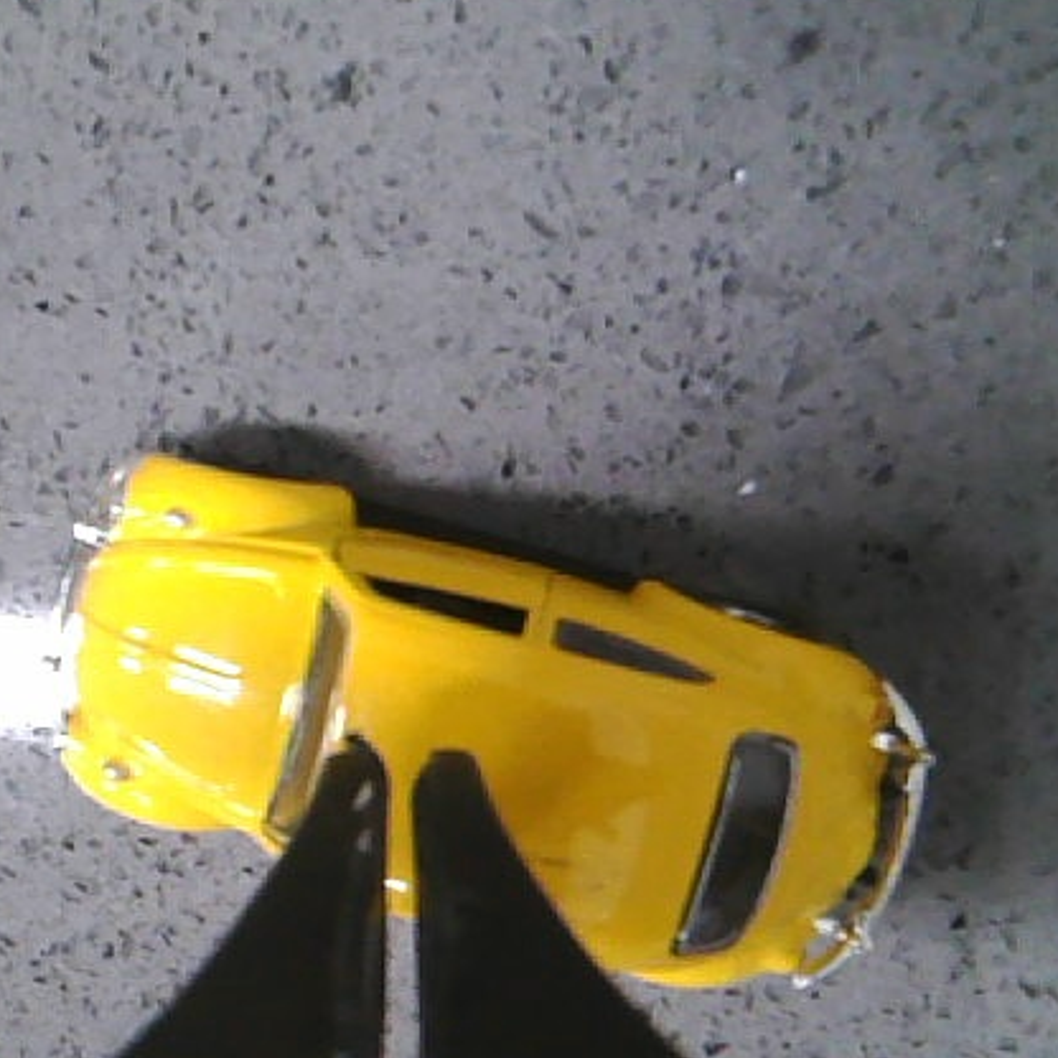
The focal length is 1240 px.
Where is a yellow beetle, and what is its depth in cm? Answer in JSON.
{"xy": [703, 774], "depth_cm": 13.7}
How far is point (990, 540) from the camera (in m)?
0.164
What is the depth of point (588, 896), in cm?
13.7
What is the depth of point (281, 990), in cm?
7.7
